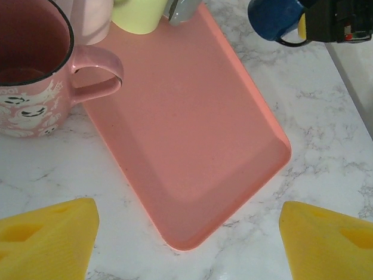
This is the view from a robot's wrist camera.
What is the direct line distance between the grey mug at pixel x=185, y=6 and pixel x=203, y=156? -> approx. 224 mm
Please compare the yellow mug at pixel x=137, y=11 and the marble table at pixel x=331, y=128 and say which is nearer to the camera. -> the yellow mug
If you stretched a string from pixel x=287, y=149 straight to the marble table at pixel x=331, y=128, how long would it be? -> approx. 167 mm
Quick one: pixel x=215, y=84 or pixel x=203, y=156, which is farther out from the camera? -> pixel x=215, y=84
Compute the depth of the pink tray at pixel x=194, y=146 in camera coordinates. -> approx. 326 mm
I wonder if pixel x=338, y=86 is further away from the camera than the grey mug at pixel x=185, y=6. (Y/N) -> Y
